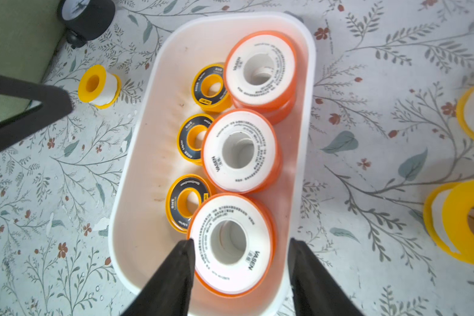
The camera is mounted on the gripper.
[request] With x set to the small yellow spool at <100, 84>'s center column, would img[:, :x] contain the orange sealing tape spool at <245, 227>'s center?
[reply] No.
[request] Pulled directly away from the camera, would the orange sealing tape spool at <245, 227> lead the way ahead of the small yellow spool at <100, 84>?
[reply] No.
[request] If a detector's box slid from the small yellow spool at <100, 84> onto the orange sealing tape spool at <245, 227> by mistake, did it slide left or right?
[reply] Right.
